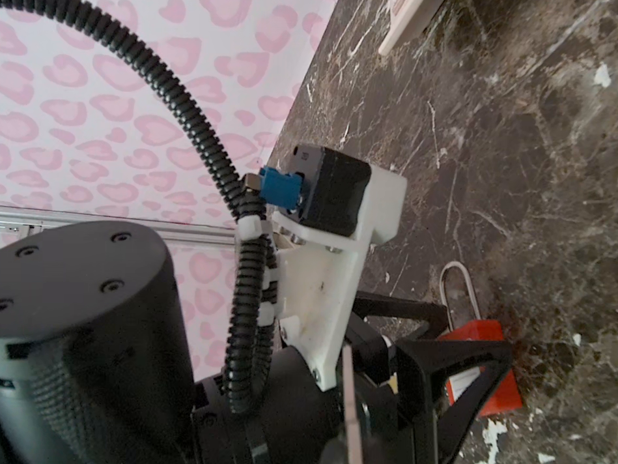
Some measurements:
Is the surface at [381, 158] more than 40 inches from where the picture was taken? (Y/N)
N
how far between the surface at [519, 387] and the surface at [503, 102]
Approximately 6.2 inches.
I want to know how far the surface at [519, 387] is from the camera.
About 9.2 inches.
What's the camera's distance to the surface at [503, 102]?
Around 10.1 inches.
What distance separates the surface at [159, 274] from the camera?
Estimated at 5.3 inches.
